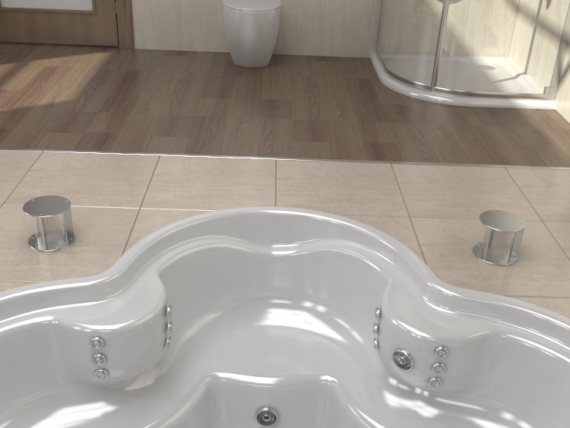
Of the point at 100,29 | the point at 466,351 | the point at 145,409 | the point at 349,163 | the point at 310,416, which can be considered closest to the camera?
the point at 466,351

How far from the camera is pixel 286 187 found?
8.96ft

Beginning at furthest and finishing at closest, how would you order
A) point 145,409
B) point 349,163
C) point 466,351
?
point 349,163 → point 145,409 → point 466,351

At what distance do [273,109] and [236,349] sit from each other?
1506mm

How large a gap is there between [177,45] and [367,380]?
9.40 feet

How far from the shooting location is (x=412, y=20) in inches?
146

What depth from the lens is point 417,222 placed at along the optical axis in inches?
98.9

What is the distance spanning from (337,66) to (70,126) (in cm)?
179

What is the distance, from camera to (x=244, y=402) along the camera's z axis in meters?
2.34

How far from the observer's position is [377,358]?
2.36 metres

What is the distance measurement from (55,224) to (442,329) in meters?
1.27

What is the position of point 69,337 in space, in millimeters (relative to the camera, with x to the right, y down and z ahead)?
(-634, 362, 2002)

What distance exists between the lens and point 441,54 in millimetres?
3668

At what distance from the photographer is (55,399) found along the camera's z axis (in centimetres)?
211

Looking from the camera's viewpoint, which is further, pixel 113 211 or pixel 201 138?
pixel 201 138

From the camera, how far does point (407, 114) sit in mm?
3553

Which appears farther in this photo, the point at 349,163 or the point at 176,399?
the point at 349,163

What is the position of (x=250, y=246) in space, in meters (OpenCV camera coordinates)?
(-0.13, 0.12, 2.53)

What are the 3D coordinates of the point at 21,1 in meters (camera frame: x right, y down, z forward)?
(-1.66, -1.33, 4.34)

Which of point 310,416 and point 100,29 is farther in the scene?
point 100,29

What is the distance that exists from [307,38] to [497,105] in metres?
1.35

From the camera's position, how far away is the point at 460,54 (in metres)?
3.63

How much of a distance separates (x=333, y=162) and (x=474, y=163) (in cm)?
63
